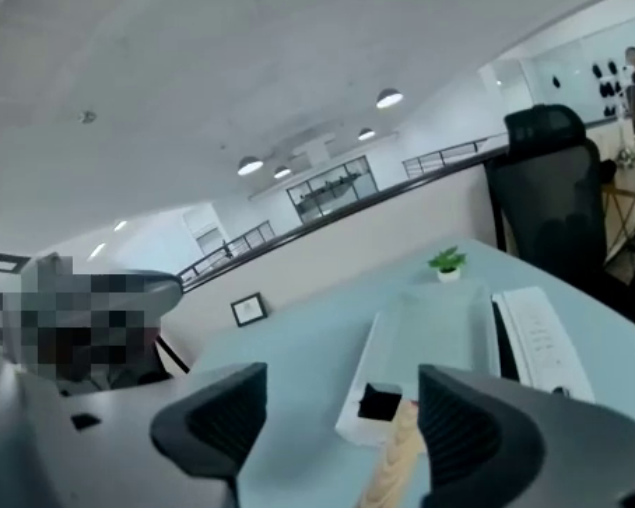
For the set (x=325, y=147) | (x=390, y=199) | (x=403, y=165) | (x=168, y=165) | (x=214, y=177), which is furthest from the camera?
(x=403, y=165)

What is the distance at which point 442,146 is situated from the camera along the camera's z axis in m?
4.43

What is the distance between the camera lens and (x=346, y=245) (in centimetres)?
81.1

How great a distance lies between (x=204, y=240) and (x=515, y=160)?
6805 millimetres

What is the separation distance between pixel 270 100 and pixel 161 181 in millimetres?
2625

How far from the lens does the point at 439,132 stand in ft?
14.05

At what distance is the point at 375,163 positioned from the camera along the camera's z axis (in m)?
6.99

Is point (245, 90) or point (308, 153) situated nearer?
point (245, 90)

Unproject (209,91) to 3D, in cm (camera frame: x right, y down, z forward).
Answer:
(-176.1, -254.8, 273.2)

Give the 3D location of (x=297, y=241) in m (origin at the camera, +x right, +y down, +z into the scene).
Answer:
(-0.079, -0.048, 0.816)

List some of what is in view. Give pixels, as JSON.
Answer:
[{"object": "pan", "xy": [430, 325]}, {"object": "handle", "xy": [379, 501]}]

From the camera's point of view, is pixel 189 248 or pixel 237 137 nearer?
pixel 237 137

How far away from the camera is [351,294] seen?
29.03 inches

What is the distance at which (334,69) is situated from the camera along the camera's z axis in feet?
10.96

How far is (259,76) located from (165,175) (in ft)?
8.36

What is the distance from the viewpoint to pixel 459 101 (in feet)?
10.38

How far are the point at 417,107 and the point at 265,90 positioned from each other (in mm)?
3712

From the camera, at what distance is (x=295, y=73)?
3158 millimetres
